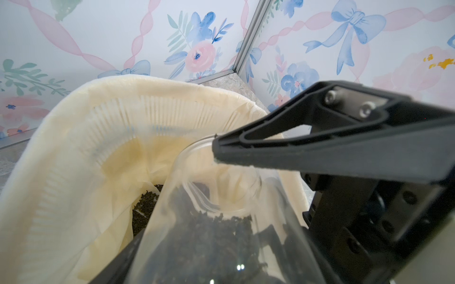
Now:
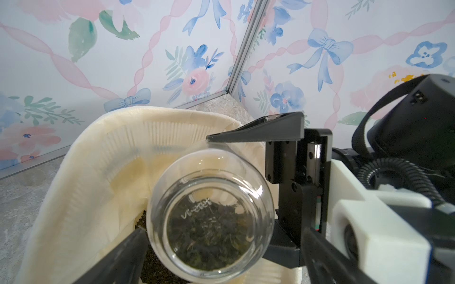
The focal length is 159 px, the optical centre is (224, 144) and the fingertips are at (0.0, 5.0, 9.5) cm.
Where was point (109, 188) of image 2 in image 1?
[99, 172]
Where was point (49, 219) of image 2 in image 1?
[11, 215]
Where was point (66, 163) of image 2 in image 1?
[36, 142]
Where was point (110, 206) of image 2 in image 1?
[101, 193]
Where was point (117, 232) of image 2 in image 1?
[109, 221]
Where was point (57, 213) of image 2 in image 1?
[24, 206]
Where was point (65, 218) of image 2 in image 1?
[36, 212]
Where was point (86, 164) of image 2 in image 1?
[67, 144]
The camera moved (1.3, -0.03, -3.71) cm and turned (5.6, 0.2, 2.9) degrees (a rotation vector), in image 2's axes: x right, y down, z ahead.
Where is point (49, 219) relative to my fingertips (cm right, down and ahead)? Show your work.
Same point in image 1: (11, 215)
Lens distortion: small
With the camera's turn undone = (11, 215) rotated by (-5.6, -0.2, -2.9) degrees = (2, 247)
Shift in x = 2 - 49 = -47 px
Pixels from centre = 2 - 224 = -222 px
Depth = (focal length * move right - pixels from centre * move ahead) / shift = (159 * 1.3 - (-222) * (-3.71)) / (-47) = (206.7 - 823.62) / (-47) = -616.92 / (-47) = 13.1 cm
Right of the camera ≈ -14.4 cm
Down from the camera ≈ 5.8 cm
From the fingertips = (right, down, depth) - fingertips = (-14.4, 5.8, 13.1) - (0.0, 5.0, 9.5) = (-14.4, 0.8, 3.6) cm
Is that point where the fingertips would close? no
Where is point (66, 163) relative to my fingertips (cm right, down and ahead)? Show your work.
Same point in image 1: (36, 142)
Lens distortion: small
With the camera's turn undone = (36, 142) rotated by (-5.6, -0.2, -2.9) degrees = (34, 167)
Shift in x = 34 - 66 = -32 px
Pixels from centre = 34 - 224 = -190 px
Depth = (focal length * move right - pixels from centre * move ahead) / shift = (159 * 1.3 - (-190) * (-3.71)) / (-32) = (206.7 - 704.9) / (-32) = -498.2 / (-32) = 15.6 cm
Right of the camera ≈ -15.5 cm
Down from the camera ≈ 1.7 cm
From the fingertips = (right, down, depth) - fingertips = (-15.5, 1.7, 15.6) - (0.0, 5.0, 9.5) = (-15.5, -3.3, 6.1) cm
Is that point where the fingertips would close? no
